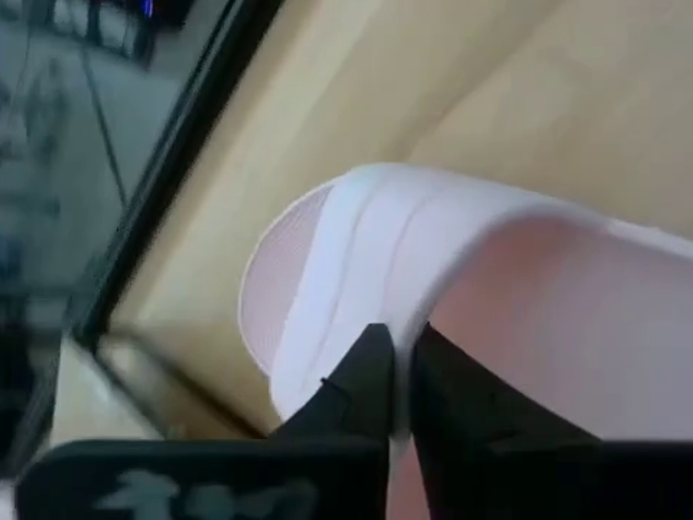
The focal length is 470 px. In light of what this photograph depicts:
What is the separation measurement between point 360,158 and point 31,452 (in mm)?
513

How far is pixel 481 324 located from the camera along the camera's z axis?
0.524 ft

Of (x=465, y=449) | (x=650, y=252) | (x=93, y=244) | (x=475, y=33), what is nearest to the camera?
(x=465, y=449)

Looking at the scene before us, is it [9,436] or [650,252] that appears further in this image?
[9,436]

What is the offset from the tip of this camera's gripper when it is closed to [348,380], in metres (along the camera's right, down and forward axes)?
(-0.012, 0.000, -0.034)

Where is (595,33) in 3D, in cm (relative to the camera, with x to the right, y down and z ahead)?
(7.4, -6.7, 13.7)

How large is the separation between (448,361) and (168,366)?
272 millimetres

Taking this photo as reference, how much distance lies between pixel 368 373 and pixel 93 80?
3.565 meters

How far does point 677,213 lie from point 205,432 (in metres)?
0.221

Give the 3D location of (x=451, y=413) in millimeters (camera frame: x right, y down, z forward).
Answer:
(15, 23, 68)

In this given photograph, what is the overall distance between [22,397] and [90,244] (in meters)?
0.936

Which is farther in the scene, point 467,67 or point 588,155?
point 467,67

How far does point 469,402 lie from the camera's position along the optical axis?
2.64 inches

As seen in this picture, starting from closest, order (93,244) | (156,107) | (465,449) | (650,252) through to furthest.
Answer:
1. (465,449)
2. (650,252)
3. (156,107)
4. (93,244)

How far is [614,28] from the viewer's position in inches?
5.24

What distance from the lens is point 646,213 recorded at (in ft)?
0.412

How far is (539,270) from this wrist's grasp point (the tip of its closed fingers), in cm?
6.7

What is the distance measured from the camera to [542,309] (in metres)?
0.151

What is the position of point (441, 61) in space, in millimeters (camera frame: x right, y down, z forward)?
(35, -74, 174)

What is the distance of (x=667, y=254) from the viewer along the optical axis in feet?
0.426

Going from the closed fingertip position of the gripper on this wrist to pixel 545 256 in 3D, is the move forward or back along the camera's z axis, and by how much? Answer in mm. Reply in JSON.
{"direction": "forward", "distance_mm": 40}

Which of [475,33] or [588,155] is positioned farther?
[475,33]

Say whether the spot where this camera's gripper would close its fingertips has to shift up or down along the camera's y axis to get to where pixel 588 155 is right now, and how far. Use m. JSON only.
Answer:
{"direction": "up", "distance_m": 0.050}

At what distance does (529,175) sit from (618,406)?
0.249 feet

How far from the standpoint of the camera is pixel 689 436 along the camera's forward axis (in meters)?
0.127

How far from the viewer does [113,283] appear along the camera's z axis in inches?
14.02

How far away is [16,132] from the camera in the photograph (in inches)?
135.70
